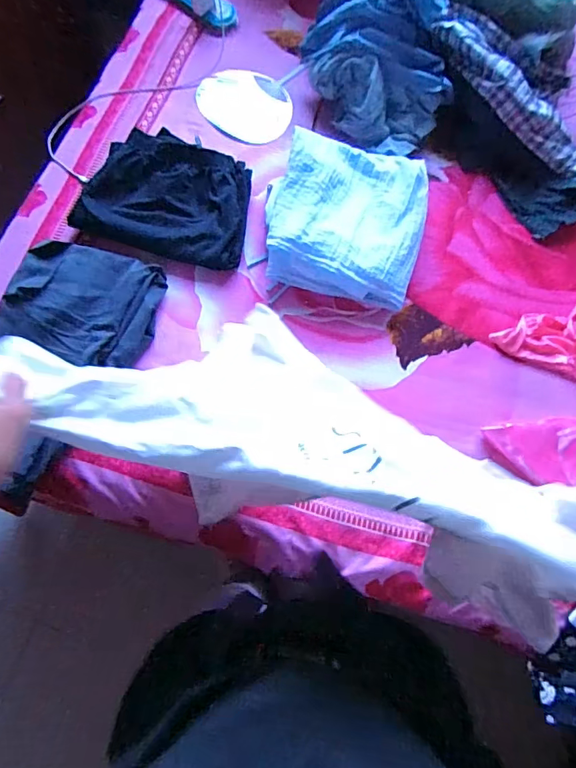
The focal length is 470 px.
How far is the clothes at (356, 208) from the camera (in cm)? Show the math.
Edges: (266, 200), (422, 239)
Physical size: about 31.2 cm
Size in pixels = sqrt((422 - 266)^2 + (239 - 200)^2) = 161 px
Distance from the camera = focal length * physical size / size in pixels = 470 * 31.2 / 161 = 91.1 cm
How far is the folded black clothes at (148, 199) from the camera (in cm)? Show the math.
Edges: (81, 188), (244, 240)
Physical size: about 34.0 cm
Size in pixels = sqrt((244 - 81)^2 + (240 - 188)^2) = 171 px
Distance from the camera = focal length * physical size / size in pixels = 470 * 34.0 / 171 = 93.5 cm
